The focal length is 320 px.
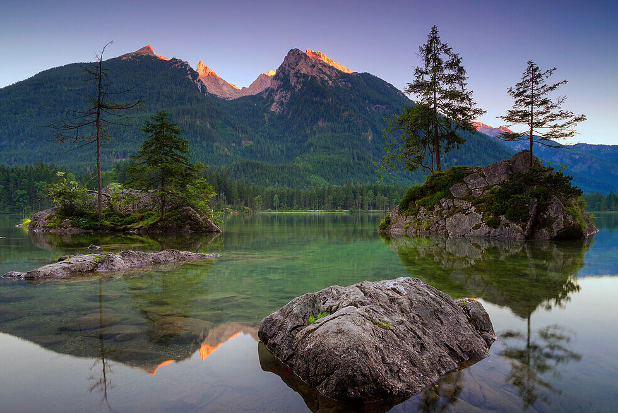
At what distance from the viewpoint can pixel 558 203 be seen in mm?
27607

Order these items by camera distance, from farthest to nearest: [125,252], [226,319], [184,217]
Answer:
[184,217]
[125,252]
[226,319]

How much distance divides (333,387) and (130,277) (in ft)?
33.5

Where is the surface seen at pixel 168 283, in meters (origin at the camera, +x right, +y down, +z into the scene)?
(-4.83, 2.65, 11.19)

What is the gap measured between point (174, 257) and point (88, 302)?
22.8 ft

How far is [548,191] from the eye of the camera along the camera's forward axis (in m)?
27.6

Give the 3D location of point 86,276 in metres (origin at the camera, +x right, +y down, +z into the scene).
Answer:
(-8.25, 2.60, 12.14)

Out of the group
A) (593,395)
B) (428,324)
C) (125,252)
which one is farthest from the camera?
(125,252)

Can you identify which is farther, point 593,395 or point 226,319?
point 226,319

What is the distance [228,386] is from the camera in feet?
15.5

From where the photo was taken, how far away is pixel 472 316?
6.72 m

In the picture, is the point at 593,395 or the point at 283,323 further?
the point at 283,323

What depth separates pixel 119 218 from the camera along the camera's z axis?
32231 millimetres

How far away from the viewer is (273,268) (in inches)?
561

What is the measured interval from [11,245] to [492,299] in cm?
2720

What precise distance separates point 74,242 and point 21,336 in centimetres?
1893

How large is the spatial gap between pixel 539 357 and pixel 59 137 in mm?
38038

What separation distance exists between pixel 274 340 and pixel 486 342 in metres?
4.19

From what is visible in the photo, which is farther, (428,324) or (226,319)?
(226,319)

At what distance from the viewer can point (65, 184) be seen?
102ft

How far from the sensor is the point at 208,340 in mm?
6485

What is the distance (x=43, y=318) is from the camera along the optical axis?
24.7 feet

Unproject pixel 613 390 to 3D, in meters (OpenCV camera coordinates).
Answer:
(4.44, 2.69, 4.57)
